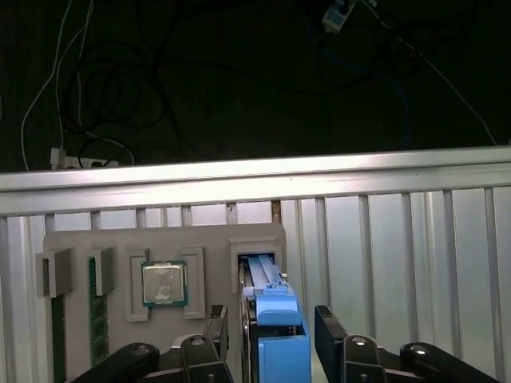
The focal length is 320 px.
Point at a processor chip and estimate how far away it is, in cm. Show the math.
Location: (165, 283)
Edges: (163, 261), (165, 306)
Span in pixels = √((165 − 163)² + (306 − 261)²) = 45 px
True span ≈ 3.7 cm
Depth = focal length × true span / span in pixels = 320 × 3.7 / 45 = 26.3 cm
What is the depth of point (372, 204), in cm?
28.6
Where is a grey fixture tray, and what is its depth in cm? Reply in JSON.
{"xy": [160, 239], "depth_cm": 26.8}
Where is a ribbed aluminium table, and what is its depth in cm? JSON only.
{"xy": [382, 239], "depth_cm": 28.6}
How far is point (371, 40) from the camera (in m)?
1.140
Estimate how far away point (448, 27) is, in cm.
115.4
